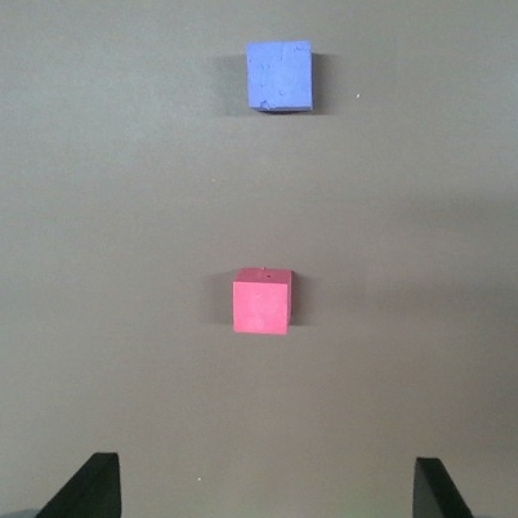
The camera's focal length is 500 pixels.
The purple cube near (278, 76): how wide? My estimate is 0.064 m.
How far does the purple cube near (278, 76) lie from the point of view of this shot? Close to 0.478 m.
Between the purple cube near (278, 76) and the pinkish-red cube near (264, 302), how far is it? I get 0.228 m.
